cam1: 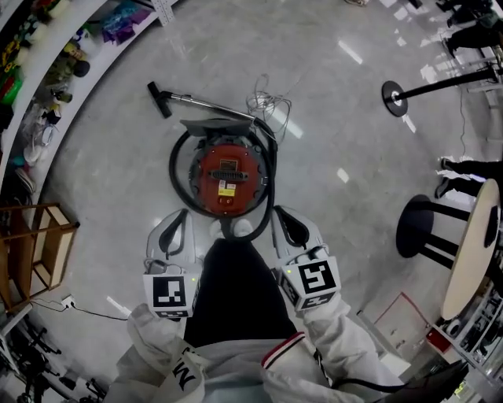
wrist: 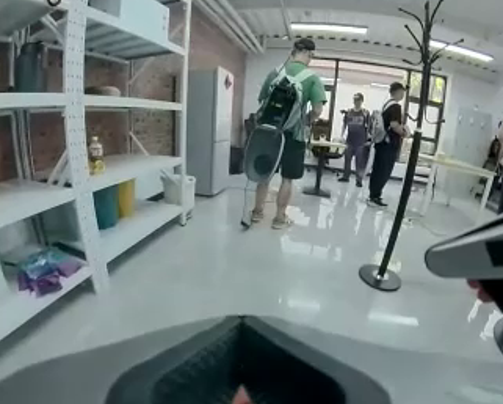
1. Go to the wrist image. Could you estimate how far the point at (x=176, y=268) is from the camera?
Approx. 1.40 m.
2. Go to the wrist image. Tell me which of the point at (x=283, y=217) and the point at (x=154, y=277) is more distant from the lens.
The point at (x=283, y=217).
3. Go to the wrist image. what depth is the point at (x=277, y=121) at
Approx. 1.80 m.
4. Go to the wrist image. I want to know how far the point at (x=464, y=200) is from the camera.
Approx. 3.86 m.
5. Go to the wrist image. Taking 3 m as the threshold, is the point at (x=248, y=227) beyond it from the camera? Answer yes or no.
No.
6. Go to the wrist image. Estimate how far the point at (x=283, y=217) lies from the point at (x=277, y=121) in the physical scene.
Approx. 0.86 m.
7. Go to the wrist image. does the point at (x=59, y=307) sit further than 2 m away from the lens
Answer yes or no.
No.
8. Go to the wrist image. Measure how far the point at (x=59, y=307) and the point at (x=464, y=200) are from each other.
Approx. 6.02 m.
